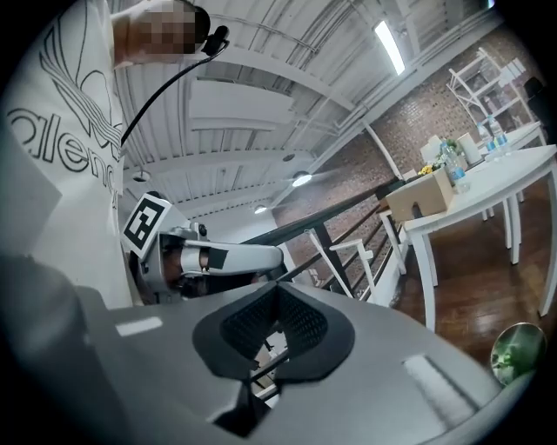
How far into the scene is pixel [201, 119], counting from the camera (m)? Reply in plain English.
It's 1.30 m away.

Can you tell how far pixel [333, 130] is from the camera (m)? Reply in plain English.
Maybe 2.61 m.

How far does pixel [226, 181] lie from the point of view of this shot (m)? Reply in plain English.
3.42 m, roughly.

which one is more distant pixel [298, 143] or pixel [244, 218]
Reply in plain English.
I'd go with pixel [244, 218].

